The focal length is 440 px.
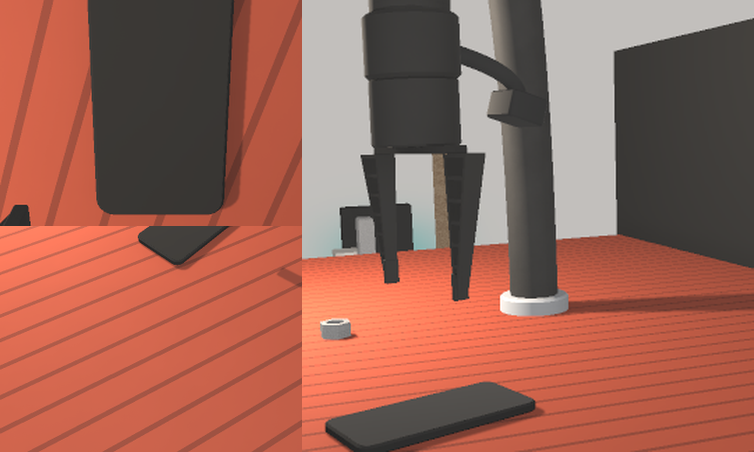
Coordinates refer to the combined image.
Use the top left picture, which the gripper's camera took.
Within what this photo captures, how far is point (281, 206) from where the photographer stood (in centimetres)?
28.5

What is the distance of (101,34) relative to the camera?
0.233m

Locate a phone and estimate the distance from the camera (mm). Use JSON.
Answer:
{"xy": [160, 75], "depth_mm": 242}

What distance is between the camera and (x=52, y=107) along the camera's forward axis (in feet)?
0.851

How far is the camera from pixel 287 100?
0.255 m
